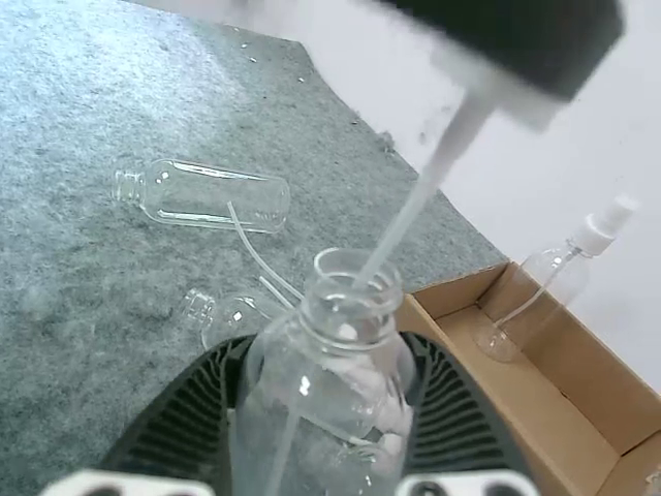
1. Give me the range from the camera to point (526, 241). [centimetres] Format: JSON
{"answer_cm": 49.1}
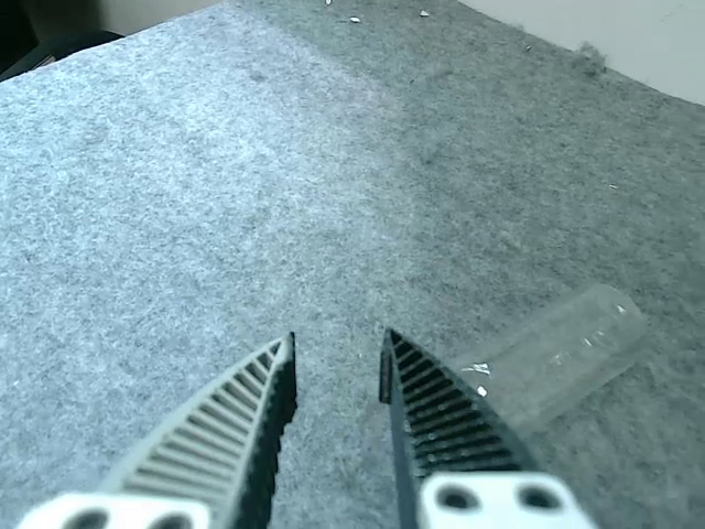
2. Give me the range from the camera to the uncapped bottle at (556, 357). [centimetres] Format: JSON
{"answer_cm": 24.4}
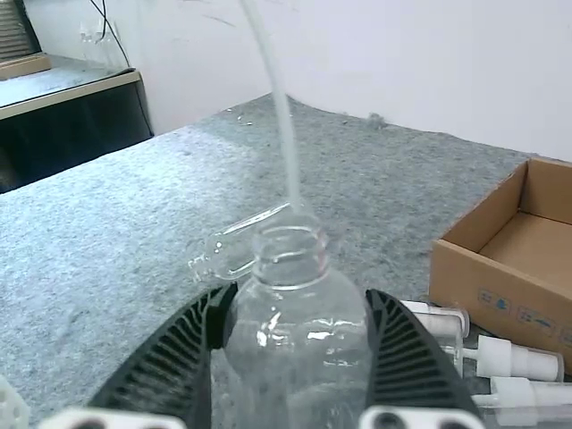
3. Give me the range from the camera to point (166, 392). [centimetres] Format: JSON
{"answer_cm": 8.1}
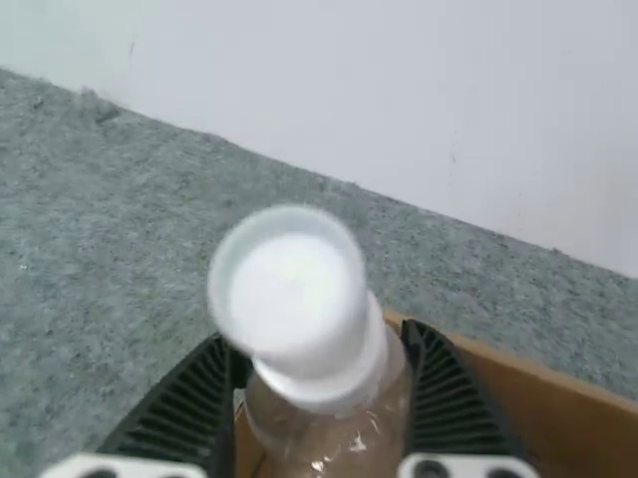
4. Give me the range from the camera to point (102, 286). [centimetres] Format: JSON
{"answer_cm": 21.3}
